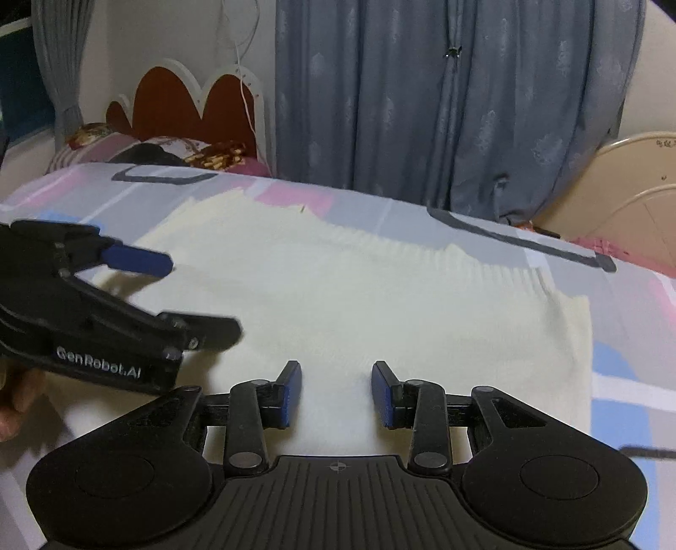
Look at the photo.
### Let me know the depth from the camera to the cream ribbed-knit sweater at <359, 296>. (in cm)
22.3 cm.

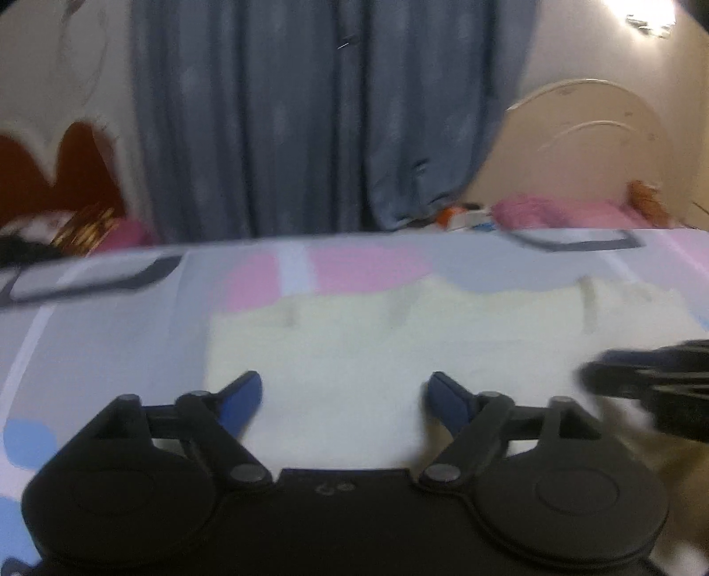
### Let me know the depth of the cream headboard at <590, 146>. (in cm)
108.4 cm.

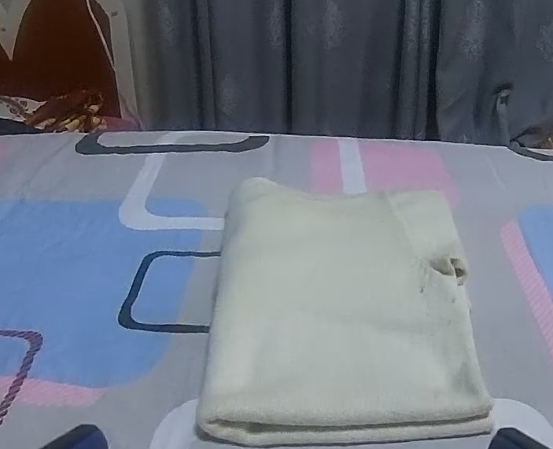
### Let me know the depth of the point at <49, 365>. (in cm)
40.4 cm.

